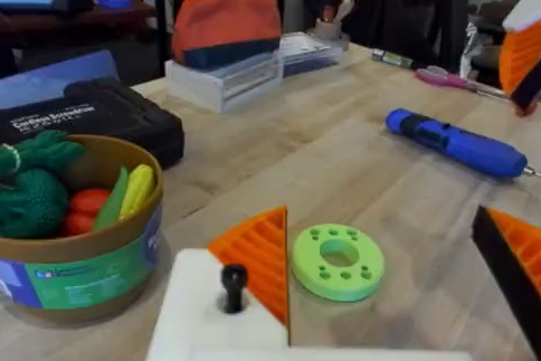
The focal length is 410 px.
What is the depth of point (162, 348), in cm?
13.4
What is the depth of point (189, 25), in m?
0.588
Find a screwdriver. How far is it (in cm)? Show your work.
Pixel: (456, 143)
Edges: (386, 118), (537, 175)
Span in pixels = sqrt((537 - 386)**2 + (175 - 118)**2) = 161 px
True span ~ 23.2 cm
Distance = focal length * true span / span in pixels = 410 * 23.2 / 161 = 59.1 cm
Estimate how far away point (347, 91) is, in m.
0.766
